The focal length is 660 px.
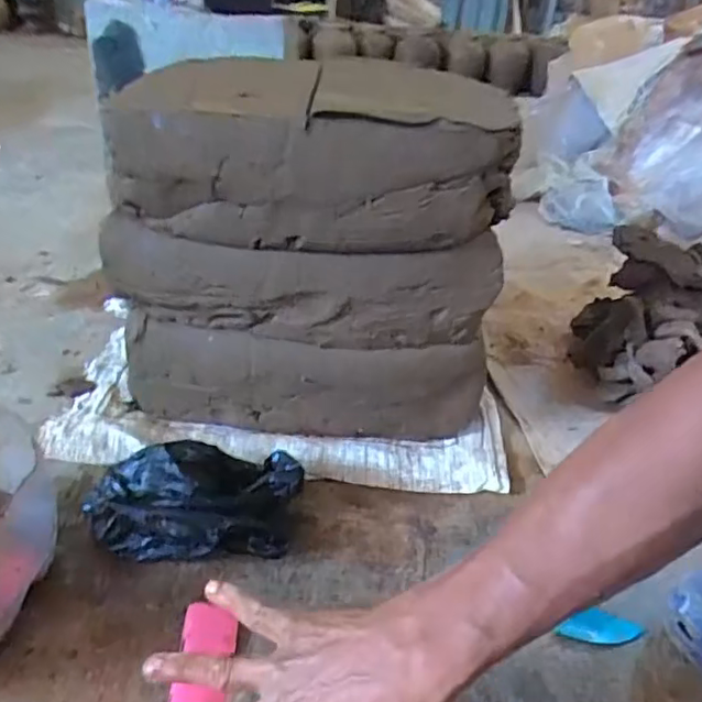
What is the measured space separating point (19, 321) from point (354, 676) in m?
0.831

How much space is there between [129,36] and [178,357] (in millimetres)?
755

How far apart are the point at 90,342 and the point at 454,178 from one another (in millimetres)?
623

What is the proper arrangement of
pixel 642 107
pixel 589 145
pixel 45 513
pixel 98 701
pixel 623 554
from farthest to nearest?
pixel 589 145 > pixel 642 107 > pixel 45 513 > pixel 98 701 > pixel 623 554

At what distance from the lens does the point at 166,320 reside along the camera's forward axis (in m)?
0.726

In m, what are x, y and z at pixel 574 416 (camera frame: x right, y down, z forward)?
(0.284, 0.083, 0.843)

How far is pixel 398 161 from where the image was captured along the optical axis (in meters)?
0.587

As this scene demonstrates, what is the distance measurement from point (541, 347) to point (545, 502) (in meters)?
0.685

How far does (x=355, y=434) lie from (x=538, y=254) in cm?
72.1

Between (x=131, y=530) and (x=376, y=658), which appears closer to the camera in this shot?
(x=376, y=658)

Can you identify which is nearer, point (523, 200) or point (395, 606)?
point (395, 606)

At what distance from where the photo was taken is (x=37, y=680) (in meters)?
0.494

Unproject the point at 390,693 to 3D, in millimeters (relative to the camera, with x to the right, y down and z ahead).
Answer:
(20, 172, 329)

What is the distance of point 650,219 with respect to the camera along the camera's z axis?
4.444ft

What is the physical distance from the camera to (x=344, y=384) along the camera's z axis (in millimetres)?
724

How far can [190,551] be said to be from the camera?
598 millimetres

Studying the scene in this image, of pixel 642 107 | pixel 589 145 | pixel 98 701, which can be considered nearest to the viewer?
pixel 98 701

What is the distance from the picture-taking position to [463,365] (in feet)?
2.376

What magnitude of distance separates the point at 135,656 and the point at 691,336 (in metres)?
0.683

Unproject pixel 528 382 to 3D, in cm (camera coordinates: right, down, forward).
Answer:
(24.9, 4.4, 93.0)

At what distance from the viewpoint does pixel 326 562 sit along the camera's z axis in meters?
0.619

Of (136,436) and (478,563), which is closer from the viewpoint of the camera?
(478,563)

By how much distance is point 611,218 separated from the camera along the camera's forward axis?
146.0cm
